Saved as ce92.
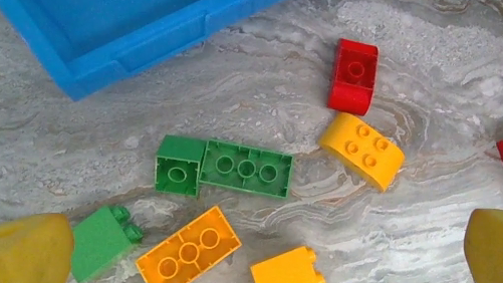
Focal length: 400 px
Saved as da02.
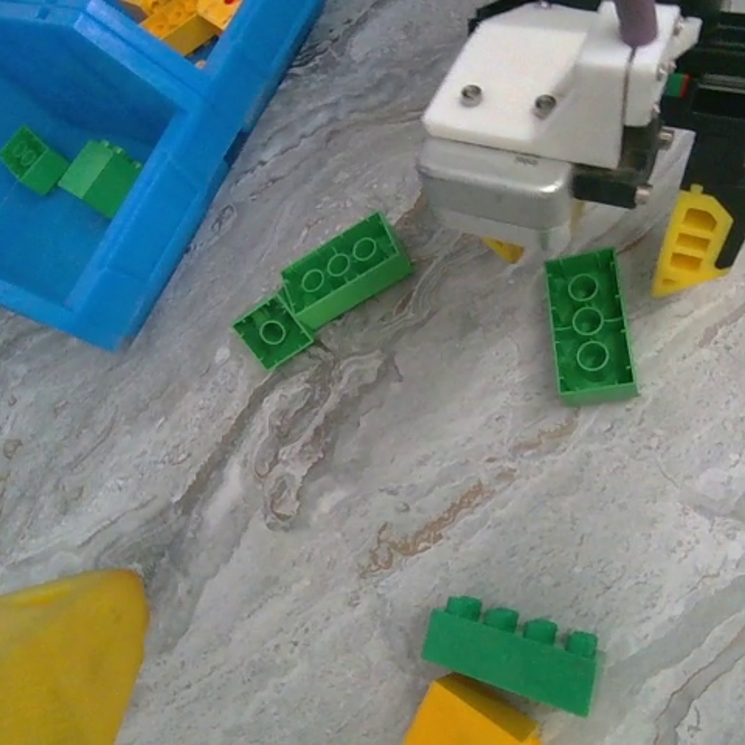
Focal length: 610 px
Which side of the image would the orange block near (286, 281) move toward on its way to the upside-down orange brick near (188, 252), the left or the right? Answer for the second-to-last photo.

Left.

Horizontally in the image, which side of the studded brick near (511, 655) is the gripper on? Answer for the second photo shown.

Left.

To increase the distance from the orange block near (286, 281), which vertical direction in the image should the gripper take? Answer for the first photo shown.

Up.

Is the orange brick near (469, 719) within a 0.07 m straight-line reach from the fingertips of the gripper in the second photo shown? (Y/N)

N.

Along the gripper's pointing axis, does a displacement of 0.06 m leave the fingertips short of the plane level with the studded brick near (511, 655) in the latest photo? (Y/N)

Y.

